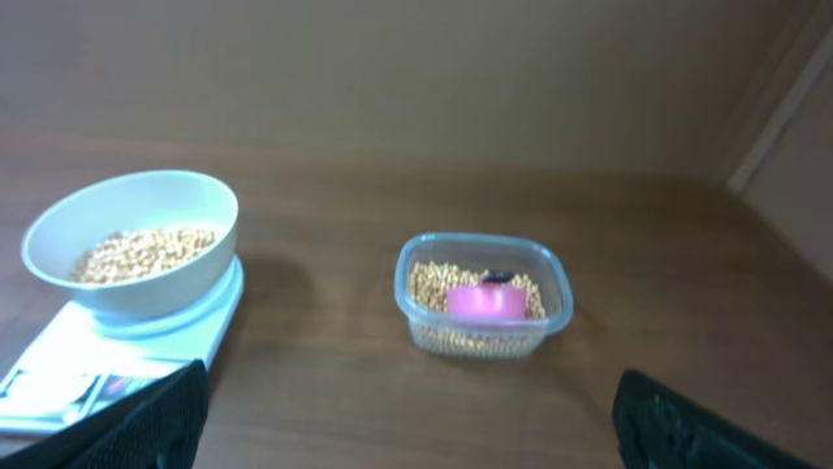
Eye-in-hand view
Which direction, left or right, aligns the end effector with the pink scoop located at [487, 300]? -> right
Which direction, left or right, aligns the end effector with the white kitchen scale located at [91, 360]? -> left
Which direction, left or right, aligns the end effector with the white bowl located at [154, 199]? -> left
How far is the pink scoop located at [487, 300] beyond where the jaws currently end, along the gripper axis (inches)? Just the number. -> 9.1
